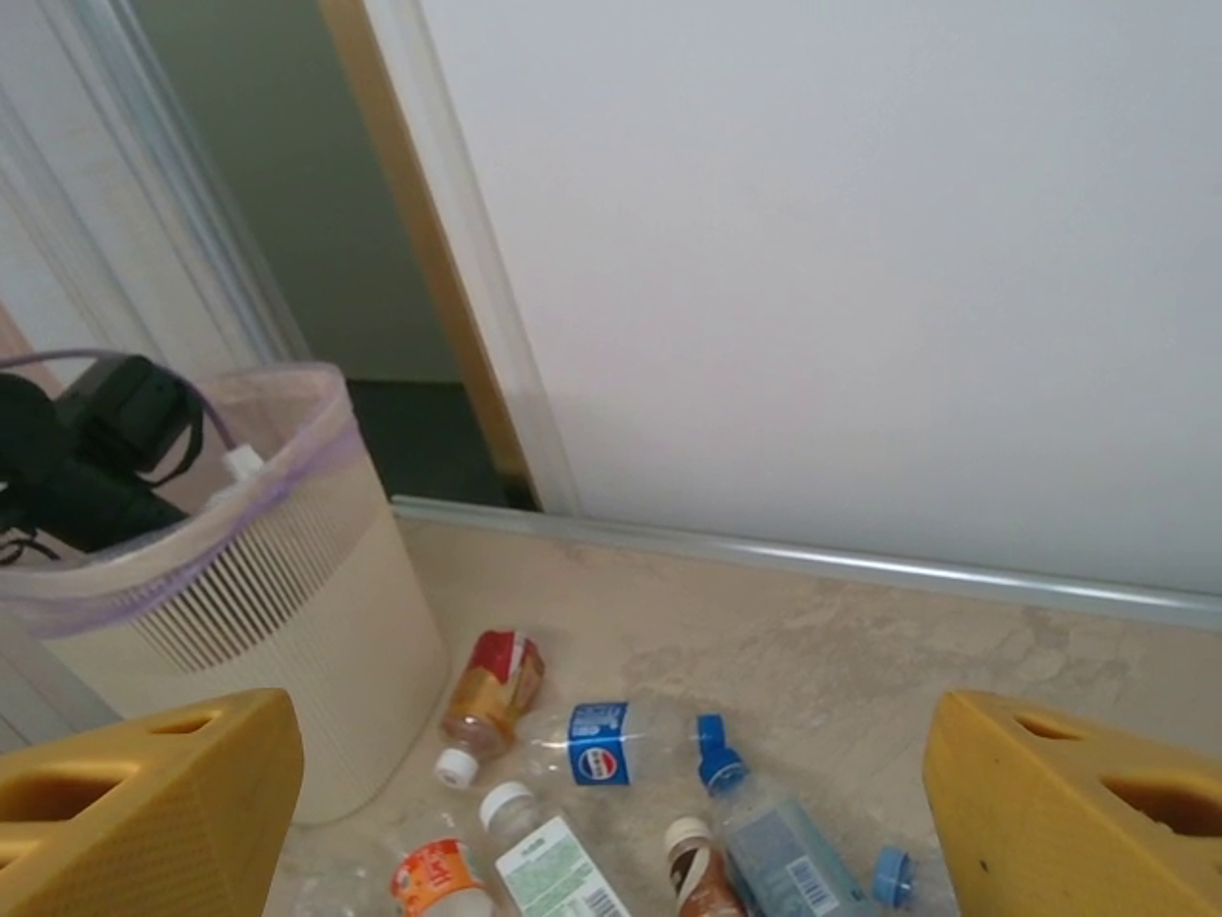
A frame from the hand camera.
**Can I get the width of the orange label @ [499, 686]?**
Just about 6.2 cm.

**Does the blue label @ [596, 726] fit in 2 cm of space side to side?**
no

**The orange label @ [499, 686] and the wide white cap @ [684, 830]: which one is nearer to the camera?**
The wide white cap, it seems.

